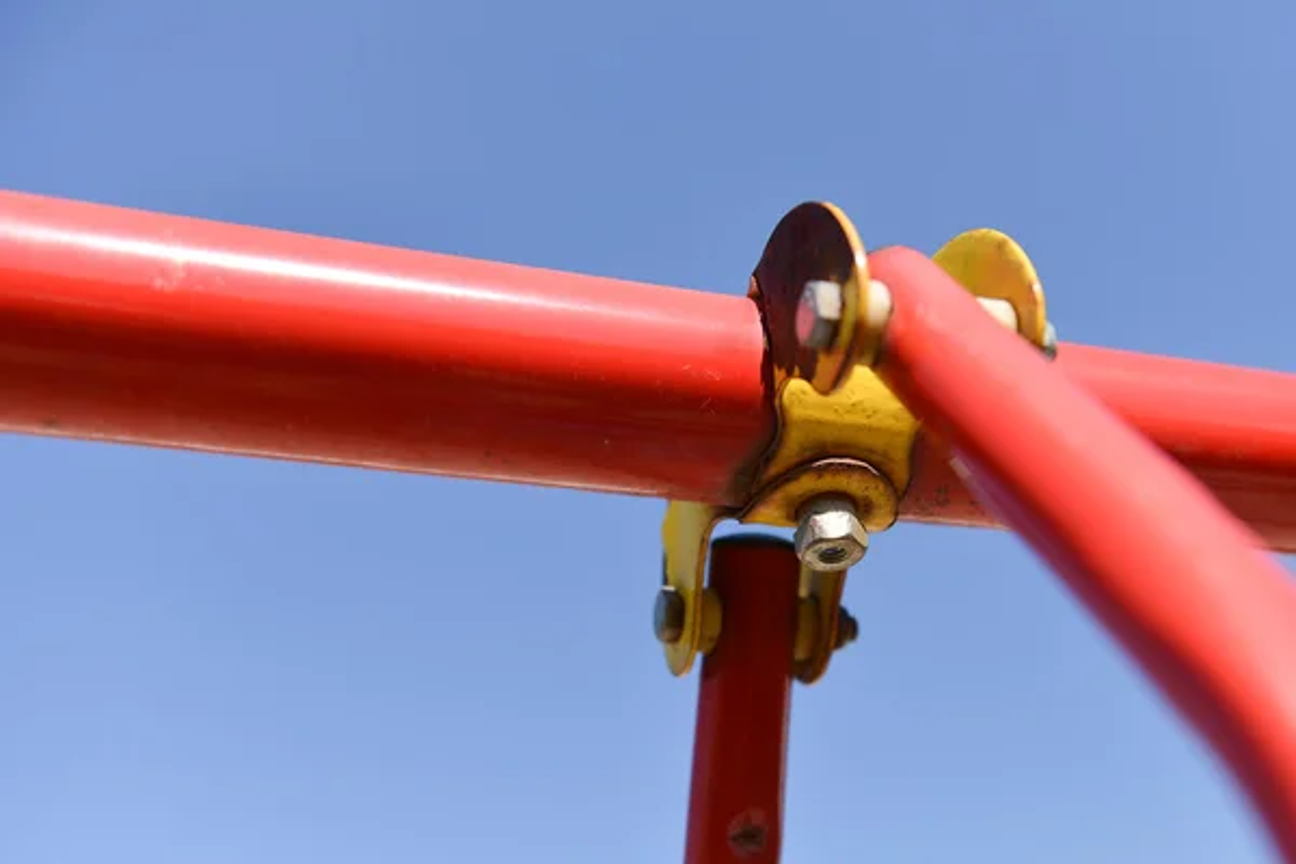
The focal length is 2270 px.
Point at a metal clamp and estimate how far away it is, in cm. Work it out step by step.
Location: (828, 424)
Edges: (681, 675), (962, 234)
Apparent size = sqrt((962 - 681)**2 + (675 - 234)**2) = 523 px
Physical size ~ 12.7 cm
Depth = focal length * physical size / apparent size = 2270 * 12.7 / 523 = 55.1 cm
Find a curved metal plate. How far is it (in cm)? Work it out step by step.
Location: (789, 275)
Edges: (808, 204), (819, 392)
Apparent size = sqrt((819 - 808)**2 + (392 - 204)**2) = 188 px
Physical size ~ 4.3 cm
Depth = focal length * physical size / apparent size = 2270 * 4.3 / 188 = 51.9 cm
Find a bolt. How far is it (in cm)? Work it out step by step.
Location: (830, 534)
Edges: (830, 495), (830, 571)
Apparent size = 571 - 495 = 76 px
Physical size ~ 1.8 cm
Depth = focal length * physical size / apparent size = 2270 * 1.8 / 76 = 53.8 cm
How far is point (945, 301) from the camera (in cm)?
47.3
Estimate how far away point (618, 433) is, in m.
0.540
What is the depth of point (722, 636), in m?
0.632
